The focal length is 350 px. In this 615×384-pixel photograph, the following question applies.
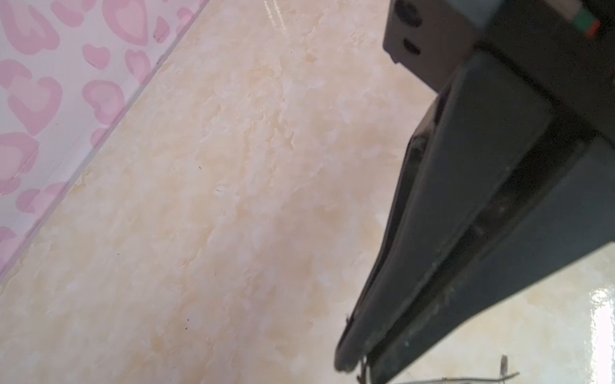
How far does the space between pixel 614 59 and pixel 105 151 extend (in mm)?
592

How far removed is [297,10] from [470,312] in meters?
0.60

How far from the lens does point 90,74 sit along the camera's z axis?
0.57m

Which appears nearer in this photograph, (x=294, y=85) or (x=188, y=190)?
(x=188, y=190)

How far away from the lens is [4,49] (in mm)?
488

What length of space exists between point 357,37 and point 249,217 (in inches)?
11.56

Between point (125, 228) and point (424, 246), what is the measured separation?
46.2 cm

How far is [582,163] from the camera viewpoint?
62mm

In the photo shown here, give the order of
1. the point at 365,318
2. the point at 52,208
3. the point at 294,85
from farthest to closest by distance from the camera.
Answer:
the point at 52,208
the point at 294,85
the point at 365,318

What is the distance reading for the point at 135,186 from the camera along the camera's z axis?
0.50 meters

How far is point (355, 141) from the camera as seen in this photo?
43.0 centimetres

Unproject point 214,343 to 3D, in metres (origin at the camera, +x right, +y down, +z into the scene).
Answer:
(-0.087, 0.141, 0.361)

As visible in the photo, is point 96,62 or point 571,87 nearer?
point 571,87

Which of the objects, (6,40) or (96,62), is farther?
(96,62)

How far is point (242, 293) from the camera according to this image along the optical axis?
37.8 centimetres

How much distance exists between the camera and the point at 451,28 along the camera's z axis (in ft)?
0.24

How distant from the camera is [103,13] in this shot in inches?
22.56

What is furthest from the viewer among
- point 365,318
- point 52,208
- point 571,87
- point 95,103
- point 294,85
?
point 95,103

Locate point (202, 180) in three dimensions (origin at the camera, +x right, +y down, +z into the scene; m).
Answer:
(-0.125, -0.012, 0.471)

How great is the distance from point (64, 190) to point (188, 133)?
0.598 feet

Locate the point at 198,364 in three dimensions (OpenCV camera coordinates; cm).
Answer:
(-10.2, 15.7, 35.6)

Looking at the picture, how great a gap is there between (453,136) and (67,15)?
607 millimetres

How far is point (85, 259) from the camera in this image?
1.522ft
